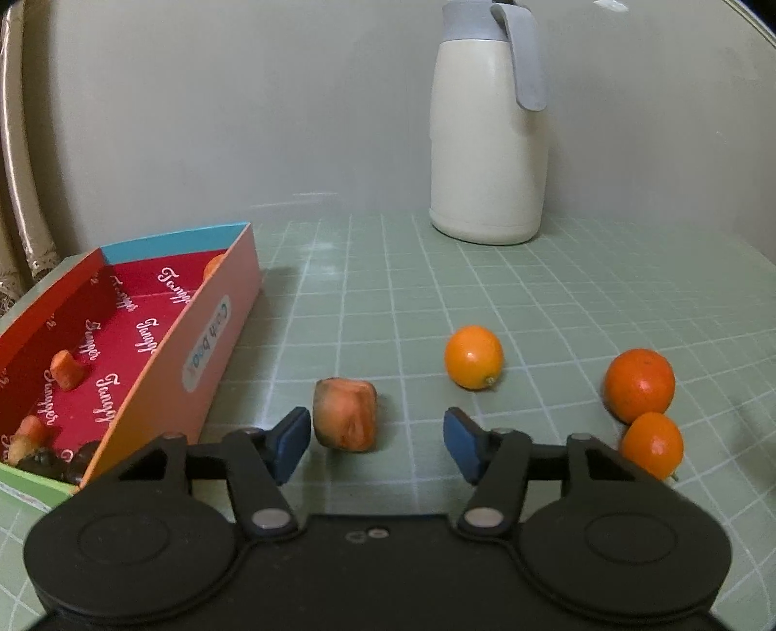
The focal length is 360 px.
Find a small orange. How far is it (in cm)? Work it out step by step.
Position in the image: (474, 357)
Edge pixels: (464, 388), (484, 327)
Apparent size = √((484 − 464)² + (388 − 327)²) = 64 px
True size ≈ 3.3 cm
Depth = focal length × true size / apparent size = 360 × 3.3 / 64 = 18.6 cm
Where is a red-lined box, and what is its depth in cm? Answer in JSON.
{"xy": [214, 340], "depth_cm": 18.9}
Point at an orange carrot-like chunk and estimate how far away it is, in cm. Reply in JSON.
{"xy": [345, 421], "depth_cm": 14.0}
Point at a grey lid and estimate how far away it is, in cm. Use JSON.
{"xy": [467, 22], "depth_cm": 23.5}
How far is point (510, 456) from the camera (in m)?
0.084
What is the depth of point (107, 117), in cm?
36.1
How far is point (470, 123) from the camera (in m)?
0.282
